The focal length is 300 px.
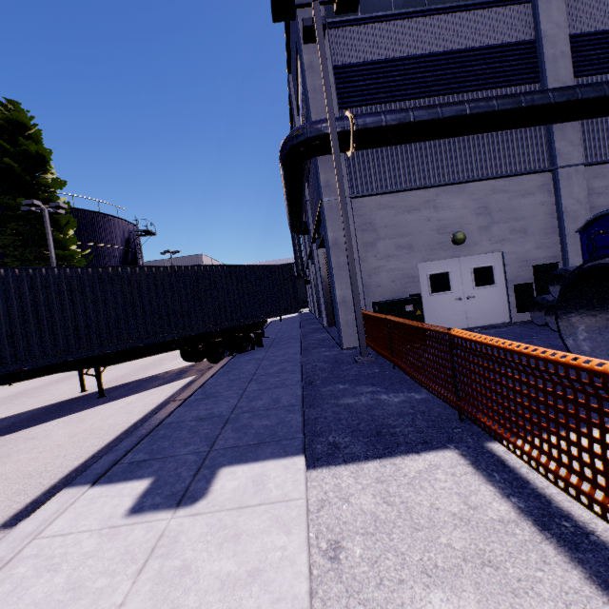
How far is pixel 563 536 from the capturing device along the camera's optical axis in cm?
221

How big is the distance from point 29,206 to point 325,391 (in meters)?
23.2

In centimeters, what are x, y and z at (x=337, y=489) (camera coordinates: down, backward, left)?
(188, -309, -33)

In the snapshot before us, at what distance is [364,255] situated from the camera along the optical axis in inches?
412

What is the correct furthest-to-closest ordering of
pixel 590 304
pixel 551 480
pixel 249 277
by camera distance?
1. pixel 249 277
2. pixel 590 304
3. pixel 551 480

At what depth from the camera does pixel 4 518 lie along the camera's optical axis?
11.9 ft

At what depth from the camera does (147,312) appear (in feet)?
31.1

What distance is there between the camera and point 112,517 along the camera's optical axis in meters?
2.93

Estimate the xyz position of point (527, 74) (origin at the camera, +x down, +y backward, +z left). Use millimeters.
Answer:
(-7859, -10414, -7632)

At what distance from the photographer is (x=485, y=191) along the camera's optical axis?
34.4ft

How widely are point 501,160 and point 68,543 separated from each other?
45.0 ft

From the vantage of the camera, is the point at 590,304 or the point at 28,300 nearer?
the point at 590,304

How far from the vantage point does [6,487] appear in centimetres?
436

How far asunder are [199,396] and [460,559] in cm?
569

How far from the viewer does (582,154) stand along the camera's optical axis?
10508 mm

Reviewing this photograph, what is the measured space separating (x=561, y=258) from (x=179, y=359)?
16.0 m

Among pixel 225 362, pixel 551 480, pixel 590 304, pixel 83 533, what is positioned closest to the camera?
pixel 551 480

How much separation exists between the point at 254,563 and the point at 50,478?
4.12m

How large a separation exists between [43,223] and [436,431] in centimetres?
2780

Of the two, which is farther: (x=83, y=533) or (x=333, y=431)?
(x=333, y=431)

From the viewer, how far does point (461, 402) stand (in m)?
4.07

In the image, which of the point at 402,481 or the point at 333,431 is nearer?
the point at 402,481

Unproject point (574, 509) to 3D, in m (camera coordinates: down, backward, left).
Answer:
(1.64, -2.43, -2.15)
